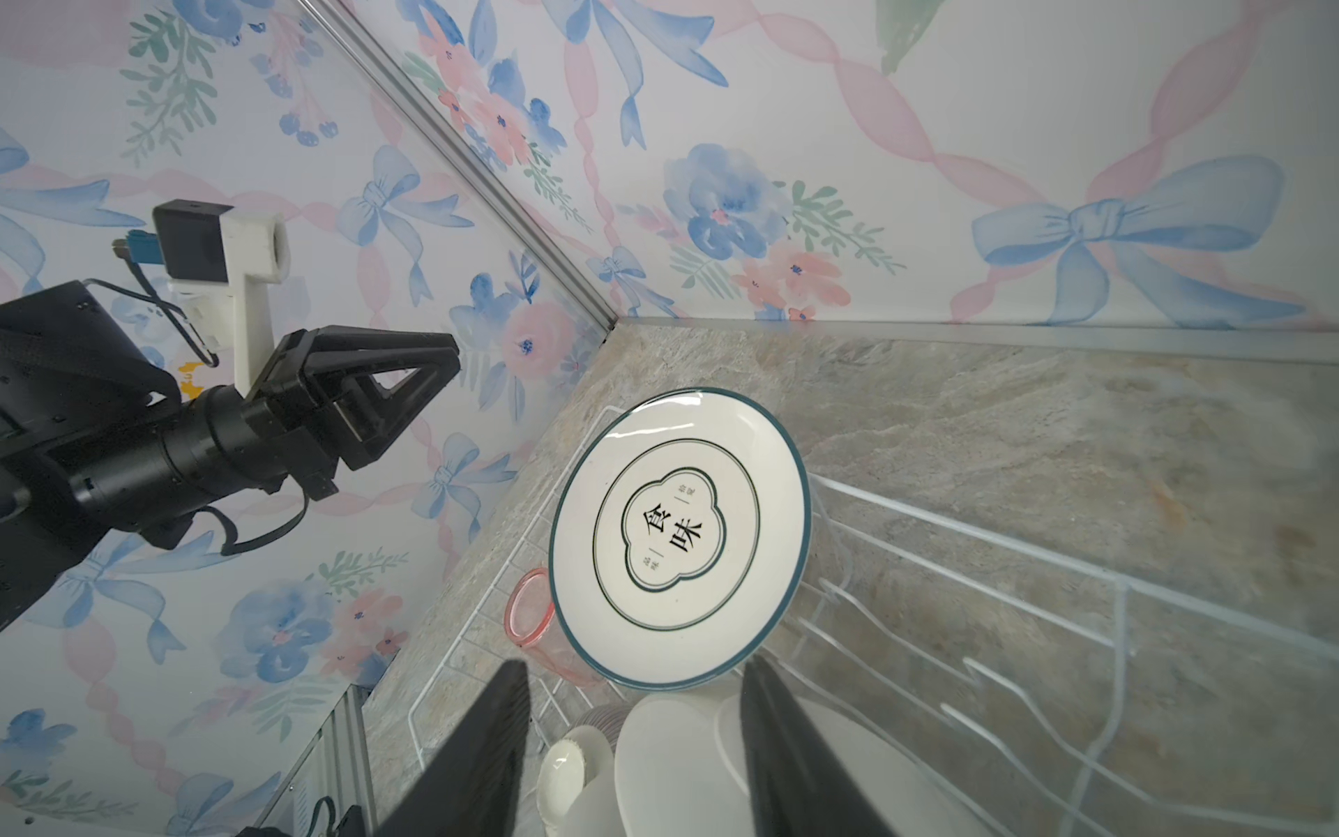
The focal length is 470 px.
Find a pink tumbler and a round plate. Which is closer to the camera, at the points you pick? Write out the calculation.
Pink tumbler: at (532, 626), depth ≈ 38.1 cm
Round plate: at (681, 521), depth ≈ 33.5 cm
Depths: 33.5 < 38.1
Closer to the camera: round plate
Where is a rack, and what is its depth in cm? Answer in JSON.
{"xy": [978, 727], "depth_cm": 26.7}
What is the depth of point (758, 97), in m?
0.379
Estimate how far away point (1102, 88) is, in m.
0.258
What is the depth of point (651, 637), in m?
0.300
